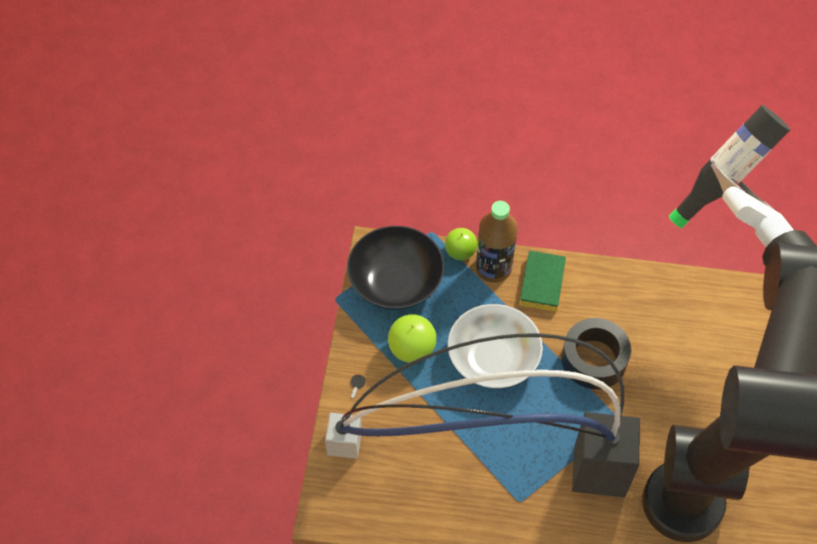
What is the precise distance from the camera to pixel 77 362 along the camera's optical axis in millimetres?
2839

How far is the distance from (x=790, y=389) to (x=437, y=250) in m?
0.873

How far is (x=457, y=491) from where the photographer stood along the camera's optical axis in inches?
74.99

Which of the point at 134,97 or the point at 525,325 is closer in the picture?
the point at 525,325

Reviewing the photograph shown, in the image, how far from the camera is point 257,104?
3.264 metres

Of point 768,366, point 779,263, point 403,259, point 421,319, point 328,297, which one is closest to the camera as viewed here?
point 768,366

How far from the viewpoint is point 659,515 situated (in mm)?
1847

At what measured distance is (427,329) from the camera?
1.981 meters

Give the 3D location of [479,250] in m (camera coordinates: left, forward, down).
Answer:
(-0.126, 2.057, -0.039)

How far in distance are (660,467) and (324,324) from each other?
119.6 cm

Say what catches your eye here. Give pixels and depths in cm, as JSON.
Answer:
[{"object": "bottle", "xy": [496, 244], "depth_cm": 200.4}]

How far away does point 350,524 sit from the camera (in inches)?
73.88

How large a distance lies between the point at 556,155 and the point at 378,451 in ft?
4.744

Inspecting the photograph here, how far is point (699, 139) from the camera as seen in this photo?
319.5 centimetres

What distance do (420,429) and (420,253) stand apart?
1.646 feet

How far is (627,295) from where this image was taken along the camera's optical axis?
6.888 feet

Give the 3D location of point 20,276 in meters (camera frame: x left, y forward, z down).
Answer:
(0.994, 2.968, 0.012)

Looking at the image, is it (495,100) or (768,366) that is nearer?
(768,366)
